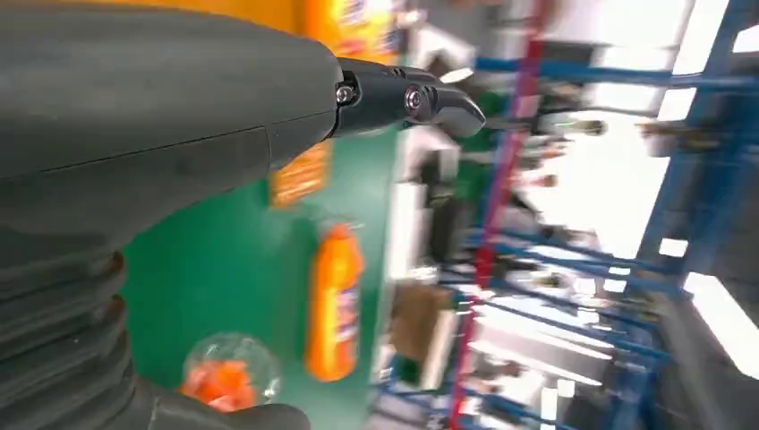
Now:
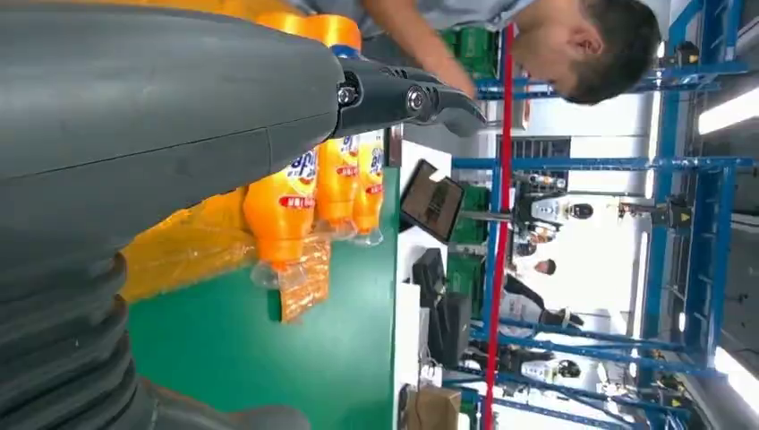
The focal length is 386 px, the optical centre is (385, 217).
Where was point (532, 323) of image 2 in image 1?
[526, 235]
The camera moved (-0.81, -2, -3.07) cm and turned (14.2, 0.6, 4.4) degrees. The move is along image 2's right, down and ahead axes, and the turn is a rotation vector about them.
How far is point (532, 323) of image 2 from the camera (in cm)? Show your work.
Same point in image 1: (526, 235)
Lens distortion: small
Corrected for the turn = (526, 235) rotated by (-14.2, -0.6, -4.4) degrees = (532, 322)
Disparity in y = 322 - 323 = -1 px, too small to triangulate
Estimated depth ≈ 258.7 cm
